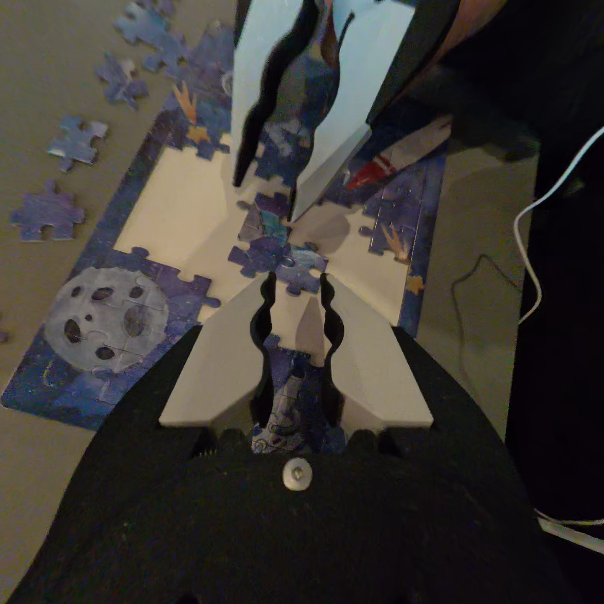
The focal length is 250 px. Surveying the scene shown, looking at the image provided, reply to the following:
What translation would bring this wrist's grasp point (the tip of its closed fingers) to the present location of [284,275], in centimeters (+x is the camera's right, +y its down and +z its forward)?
(-1.2, -0.3, 1.5)

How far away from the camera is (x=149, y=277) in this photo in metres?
0.155

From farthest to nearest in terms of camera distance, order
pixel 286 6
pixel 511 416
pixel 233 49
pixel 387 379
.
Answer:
pixel 233 49 > pixel 511 416 > pixel 286 6 > pixel 387 379

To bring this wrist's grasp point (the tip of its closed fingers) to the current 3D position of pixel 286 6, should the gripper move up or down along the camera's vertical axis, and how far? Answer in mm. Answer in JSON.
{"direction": "up", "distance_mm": 120}

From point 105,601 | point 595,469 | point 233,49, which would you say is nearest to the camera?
point 105,601

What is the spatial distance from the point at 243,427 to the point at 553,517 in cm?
20.8

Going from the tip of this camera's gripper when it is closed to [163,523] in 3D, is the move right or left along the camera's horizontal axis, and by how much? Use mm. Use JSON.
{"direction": "left", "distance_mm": 24}

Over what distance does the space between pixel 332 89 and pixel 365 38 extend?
10.6 centimetres

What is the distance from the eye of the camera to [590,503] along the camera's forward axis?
0.455 ft

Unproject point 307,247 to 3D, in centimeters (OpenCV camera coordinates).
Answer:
(0.4, -3.8, 17.4)

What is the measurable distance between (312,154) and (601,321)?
0.202m

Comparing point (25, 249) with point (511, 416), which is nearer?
point (25, 249)

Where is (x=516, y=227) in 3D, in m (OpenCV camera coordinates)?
(0.169, -0.058, 0.200)

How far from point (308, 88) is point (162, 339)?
220 millimetres

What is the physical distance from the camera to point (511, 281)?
19.3 cm

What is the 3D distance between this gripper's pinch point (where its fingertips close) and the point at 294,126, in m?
0.127

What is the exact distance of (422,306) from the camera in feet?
0.583

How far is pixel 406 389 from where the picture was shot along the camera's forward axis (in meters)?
0.072

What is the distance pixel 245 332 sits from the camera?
0.300 feet

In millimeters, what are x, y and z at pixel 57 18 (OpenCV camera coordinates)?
(-178, -206, 184)

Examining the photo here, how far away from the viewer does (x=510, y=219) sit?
0.205m

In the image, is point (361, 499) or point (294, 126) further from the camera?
point (294, 126)

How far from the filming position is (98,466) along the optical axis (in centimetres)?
5.5

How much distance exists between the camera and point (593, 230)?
0.180m

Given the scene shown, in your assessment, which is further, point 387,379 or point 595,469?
point 595,469

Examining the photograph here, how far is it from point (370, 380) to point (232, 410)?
0.039 m

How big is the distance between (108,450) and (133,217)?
0.150m
